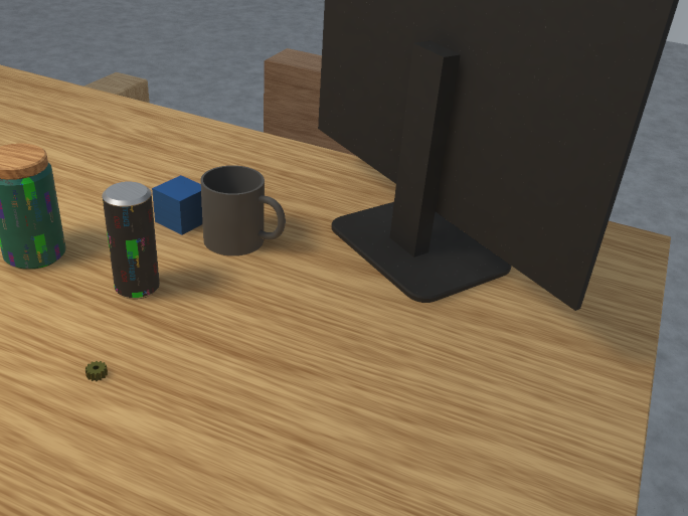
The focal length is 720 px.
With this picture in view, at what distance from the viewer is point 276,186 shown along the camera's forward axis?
3.670 feet

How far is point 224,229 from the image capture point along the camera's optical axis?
0.927 m

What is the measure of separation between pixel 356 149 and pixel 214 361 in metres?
0.422

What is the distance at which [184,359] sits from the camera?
776 millimetres

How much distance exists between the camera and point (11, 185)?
822 millimetres

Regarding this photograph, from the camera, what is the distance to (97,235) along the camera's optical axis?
0.967 meters

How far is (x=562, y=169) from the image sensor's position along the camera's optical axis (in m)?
0.741

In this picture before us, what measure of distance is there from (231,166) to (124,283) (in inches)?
8.76

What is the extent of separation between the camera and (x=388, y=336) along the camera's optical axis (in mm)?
832

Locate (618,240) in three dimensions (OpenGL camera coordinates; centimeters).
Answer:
(40.1, 2.5, -105.2)

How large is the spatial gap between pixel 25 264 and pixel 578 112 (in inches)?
26.10

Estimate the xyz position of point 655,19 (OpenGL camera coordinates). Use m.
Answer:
(0.266, 0.203, -0.615)

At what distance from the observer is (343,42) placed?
101.5 centimetres

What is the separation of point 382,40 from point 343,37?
9.3 centimetres

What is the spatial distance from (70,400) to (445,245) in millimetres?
519

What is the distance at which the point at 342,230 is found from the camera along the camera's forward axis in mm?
1002

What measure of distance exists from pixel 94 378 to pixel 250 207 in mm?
296

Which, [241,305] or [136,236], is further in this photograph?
[241,305]

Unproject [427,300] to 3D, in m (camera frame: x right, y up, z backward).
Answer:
(0.104, -0.052, -0.887)
